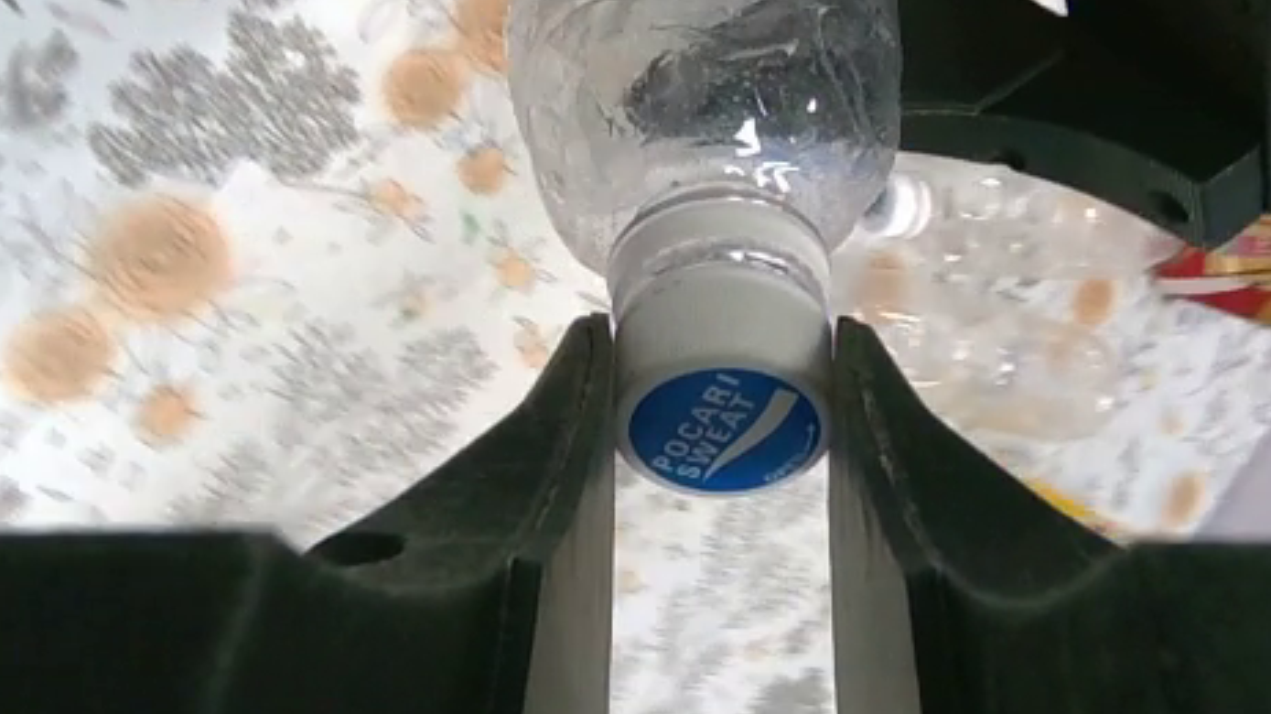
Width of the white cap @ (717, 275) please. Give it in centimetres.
roughly 2.7 centimetres
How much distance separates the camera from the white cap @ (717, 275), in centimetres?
Around 13.7 centimetres.
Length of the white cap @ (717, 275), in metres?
It measures roughly 0.039 metres.
